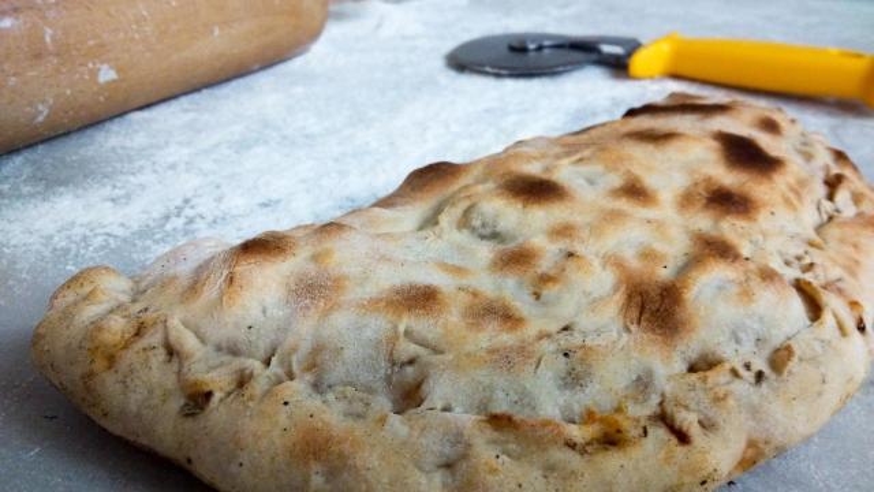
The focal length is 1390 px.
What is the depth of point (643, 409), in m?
0.382
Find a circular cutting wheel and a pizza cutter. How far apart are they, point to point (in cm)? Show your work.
Circular cutting wheel: pixel (518, 59), depth ≈ 62.7 cm
Pizza cutter: pixel (680, 62), depth ≈ 61.1 cm
Offset across the image ≈ 7.1 cm
Depth offset = 62.7 - 61.1 = 1.6 cm
Total distance = sqrt(offset across the image^2 + depth offset^2) = sqrt(7.1^2 + 1.6^2) = 7.3 cm
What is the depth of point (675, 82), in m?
0.612
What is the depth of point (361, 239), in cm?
41.9
